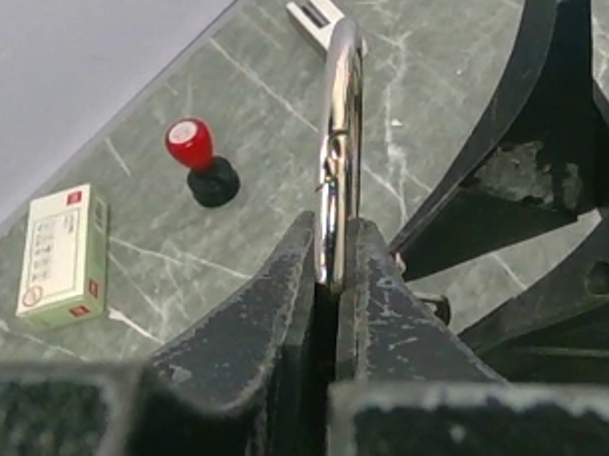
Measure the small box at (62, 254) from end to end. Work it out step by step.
True span: about 11.4 cm
Edges: (60, 324), (65, 189)
Apparent span = sqrt((65 - 60)^2 + (324 - 189)^2) = 135 px
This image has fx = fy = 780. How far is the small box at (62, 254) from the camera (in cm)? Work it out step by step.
Depth = focal length * true span / apparent span = 780 * 11.4 / 135 = 65.9 cm
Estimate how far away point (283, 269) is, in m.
0.110
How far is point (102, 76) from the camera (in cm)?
76.2
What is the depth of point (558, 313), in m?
0.202
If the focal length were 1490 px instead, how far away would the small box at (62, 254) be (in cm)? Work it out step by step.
Depth = focal length * true span / apparent span = 1490 * 11.4 / 135 = 125.8 cm
